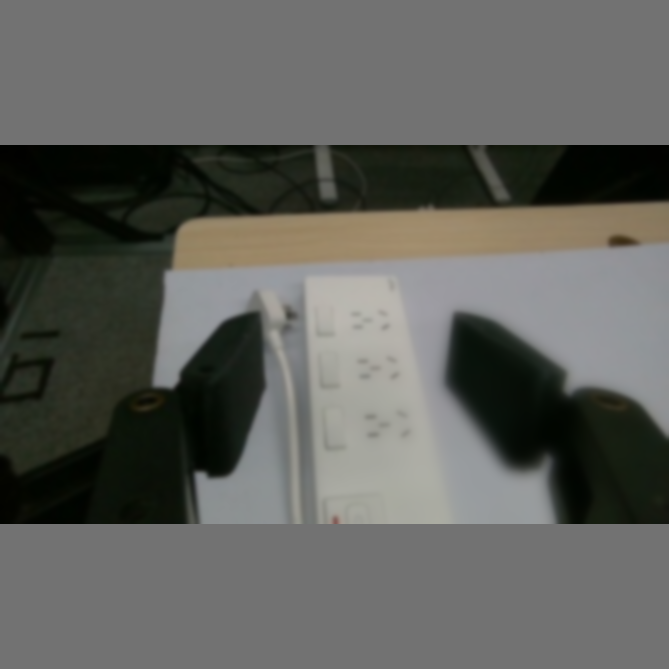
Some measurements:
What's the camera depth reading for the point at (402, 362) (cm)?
Roughly 26.6 cm

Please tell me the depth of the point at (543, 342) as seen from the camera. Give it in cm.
Roughly 31.3 cm

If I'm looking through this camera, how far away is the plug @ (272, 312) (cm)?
Roughly 26.7 cm

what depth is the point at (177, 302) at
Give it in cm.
Roughly 30.4 cm

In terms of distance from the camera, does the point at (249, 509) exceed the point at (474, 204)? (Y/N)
N

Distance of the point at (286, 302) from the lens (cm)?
Roughly 31.5 cm

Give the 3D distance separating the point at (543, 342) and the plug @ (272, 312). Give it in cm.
Roughly 24.8 cm

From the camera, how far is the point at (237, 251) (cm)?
Roughly 36.9 cm

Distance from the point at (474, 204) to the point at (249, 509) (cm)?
Roughly 148.2 cm

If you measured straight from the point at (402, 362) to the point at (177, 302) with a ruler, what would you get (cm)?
Roughly 20.3 cm

